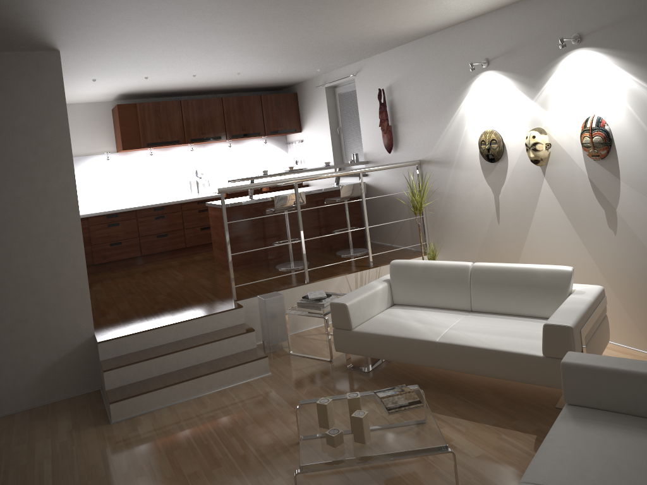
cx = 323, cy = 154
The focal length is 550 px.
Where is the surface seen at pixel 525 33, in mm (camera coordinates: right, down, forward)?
(1709, -1019, 4685)

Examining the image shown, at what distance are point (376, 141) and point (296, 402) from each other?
3.66 meters

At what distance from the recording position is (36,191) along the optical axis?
174 inches

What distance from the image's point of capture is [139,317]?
4.92 m

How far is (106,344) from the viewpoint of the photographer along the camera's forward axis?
14.4 feet

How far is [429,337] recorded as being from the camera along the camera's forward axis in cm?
379

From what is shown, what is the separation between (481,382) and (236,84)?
210 inches

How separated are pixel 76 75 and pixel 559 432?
528cm

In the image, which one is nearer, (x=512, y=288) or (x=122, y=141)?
(x=512, y=288)

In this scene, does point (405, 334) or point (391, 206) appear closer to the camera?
point (405, 334)

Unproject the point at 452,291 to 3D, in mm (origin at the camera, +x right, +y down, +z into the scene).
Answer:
(1002, 1067, 4292)

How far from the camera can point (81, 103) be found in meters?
7.93

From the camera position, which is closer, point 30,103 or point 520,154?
point 30,103

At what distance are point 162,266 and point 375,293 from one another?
380cm

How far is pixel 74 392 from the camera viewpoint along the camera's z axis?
4.48m

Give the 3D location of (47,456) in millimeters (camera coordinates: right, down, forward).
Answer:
(-1776, 1942, 3554)

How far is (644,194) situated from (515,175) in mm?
1181

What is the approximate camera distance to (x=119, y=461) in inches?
133

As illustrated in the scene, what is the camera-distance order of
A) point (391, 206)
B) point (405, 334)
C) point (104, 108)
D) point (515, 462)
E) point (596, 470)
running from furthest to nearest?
point (104, 108) > point (391, 206) > point (405, 334) > point (515, 462) > point (596, 470)

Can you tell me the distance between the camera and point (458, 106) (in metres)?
5.51

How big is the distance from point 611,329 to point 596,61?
2.06 m

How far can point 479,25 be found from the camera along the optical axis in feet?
16.9

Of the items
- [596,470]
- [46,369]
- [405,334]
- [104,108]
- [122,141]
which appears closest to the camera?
[596,470]
